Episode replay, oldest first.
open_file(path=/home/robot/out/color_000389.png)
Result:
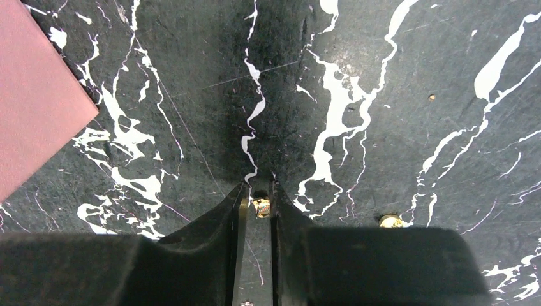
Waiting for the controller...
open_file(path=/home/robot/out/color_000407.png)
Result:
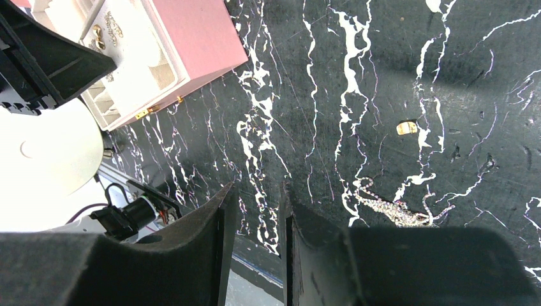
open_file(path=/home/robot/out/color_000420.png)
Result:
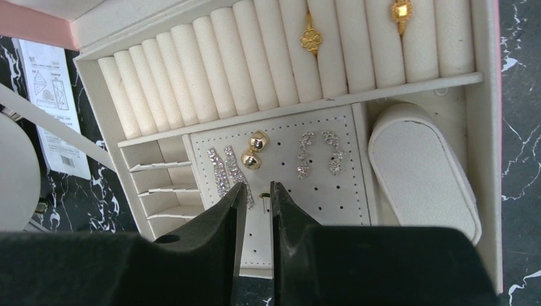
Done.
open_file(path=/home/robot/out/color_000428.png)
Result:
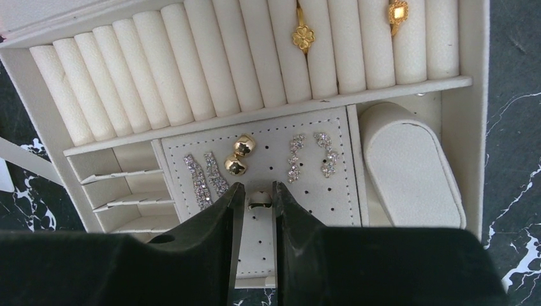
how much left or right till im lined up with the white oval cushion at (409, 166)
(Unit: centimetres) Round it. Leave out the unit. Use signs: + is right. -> 7
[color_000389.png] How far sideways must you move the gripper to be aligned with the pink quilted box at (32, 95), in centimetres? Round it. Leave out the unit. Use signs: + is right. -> -8
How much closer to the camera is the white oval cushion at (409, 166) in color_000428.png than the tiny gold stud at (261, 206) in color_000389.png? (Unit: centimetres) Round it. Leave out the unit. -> 3
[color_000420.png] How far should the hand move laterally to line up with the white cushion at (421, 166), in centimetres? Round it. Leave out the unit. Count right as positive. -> 7
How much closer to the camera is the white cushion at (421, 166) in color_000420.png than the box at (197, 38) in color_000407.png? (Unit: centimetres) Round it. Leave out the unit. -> 12
